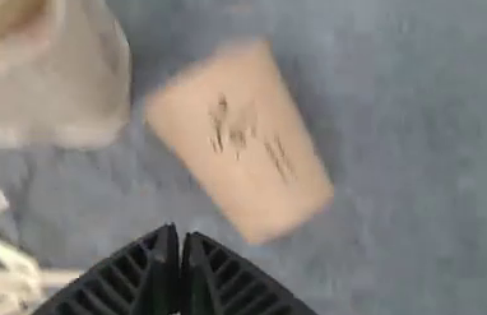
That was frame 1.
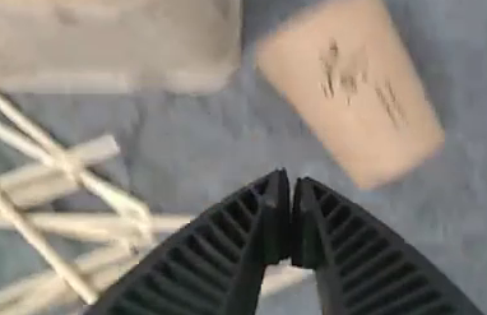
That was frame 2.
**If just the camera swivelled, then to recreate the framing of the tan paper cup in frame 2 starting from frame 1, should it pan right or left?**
left

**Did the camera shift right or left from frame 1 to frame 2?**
left

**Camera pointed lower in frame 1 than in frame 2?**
no

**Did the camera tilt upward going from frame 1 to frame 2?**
no

